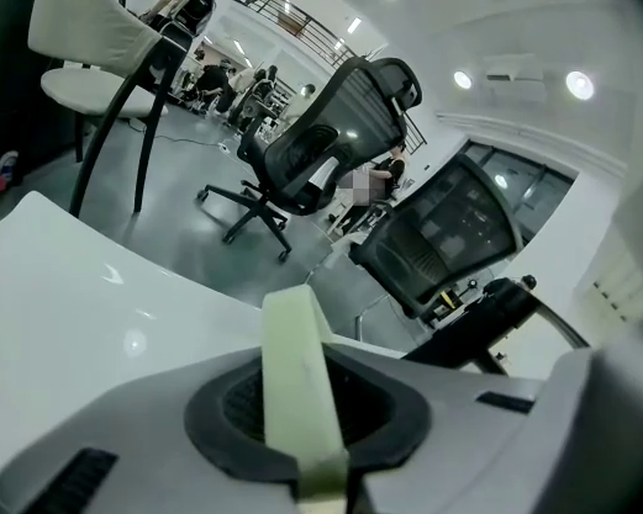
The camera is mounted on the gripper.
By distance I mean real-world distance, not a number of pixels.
distance the point at (430, 232) to the point at (252, 153): 87.3 cm.
the point at (327, 314) camera distance: 107.7 cm.
the point at (309, 227) or the point at (430, 232) in front: The point at (430, 232).
